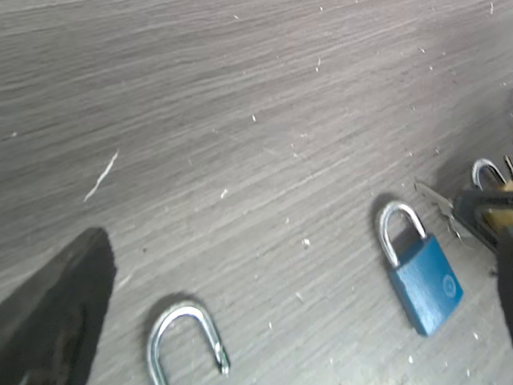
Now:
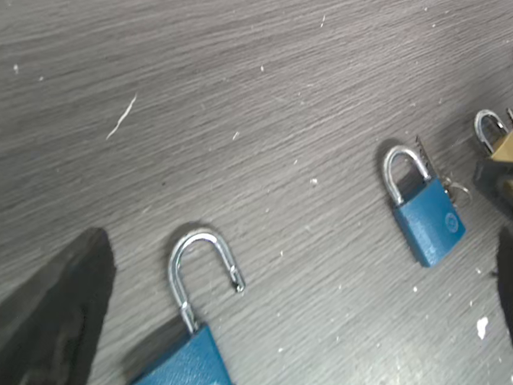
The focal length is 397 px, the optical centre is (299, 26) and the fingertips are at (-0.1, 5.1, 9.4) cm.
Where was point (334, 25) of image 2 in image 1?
[330, 69]
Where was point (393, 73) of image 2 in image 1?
[390, 120]
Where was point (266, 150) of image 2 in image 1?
[256, 209]
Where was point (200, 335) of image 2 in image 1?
out of view
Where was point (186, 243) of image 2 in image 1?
[167, 319]
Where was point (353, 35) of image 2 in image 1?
[349, 80]
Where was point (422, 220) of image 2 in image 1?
[419, 284]
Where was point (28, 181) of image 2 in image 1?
out of view
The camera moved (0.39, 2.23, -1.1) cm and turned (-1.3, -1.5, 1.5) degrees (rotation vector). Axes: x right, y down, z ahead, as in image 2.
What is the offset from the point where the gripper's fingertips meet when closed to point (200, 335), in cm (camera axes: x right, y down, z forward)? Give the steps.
Match in image 1: out of view, so can't triangulate
Estimated depth: about 17.8 cm
Right of the camera: about -4.5 cm
Down from the camera: about 13.0 cm
From the fingertips = (right, down, depth) - fingertips = (-4.5, 13.0, 17.8) - (-0.1, 5.1, 9.4) = (-4.4, 7.9, 8.4) cm
If I closed now, would that point be between the fingertips? no
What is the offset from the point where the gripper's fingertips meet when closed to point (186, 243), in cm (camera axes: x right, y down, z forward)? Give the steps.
Match in image 1: (167, 319)
Lens distortion: small
With the camera's turn undone = (167, 319) rotated by (1.3, 1.5, -1.5) degrees = (188, 306)
Shift in y = 306 - 243 = 63 px
Pixels from centre = 306 - 26 = 280 px
Depth = (focal length * move down - pixels from centre * move ahead) / shift = (397 * 2.23 - 280 * (-1.1)) / 63 = (885.31 - (-308)) / 63 = 1193.31 / 63 = 18.9 cm
Right of the camera: about -5.4 cm
Down from the camera: about 9.7 cm
From the fingertips = (right, down, depth) - fingertips = (-5.4, 9.7, 18.9) - (-0.1, 5.1, 9.4) = (-5.3, 4.6, 9.5) cm
If I closed now, would that point be between the fingertips? no
